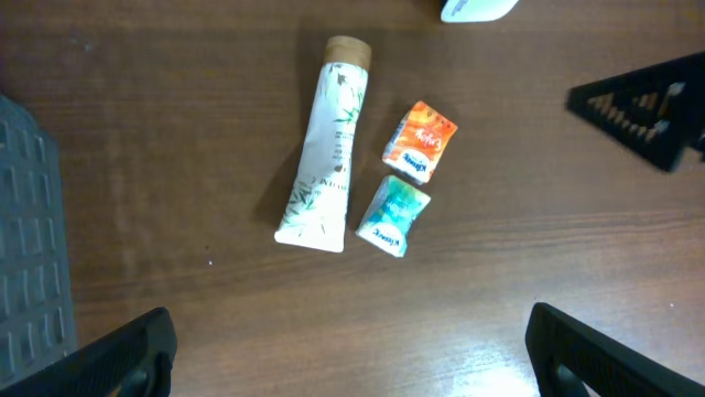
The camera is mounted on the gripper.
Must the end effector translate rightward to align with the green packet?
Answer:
Yes.
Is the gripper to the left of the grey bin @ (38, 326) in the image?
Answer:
No.
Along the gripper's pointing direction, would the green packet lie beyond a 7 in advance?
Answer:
Yes.
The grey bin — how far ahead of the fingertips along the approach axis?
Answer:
Approx. 4.8 in.
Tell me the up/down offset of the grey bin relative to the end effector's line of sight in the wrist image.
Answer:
Down 5.0 in.
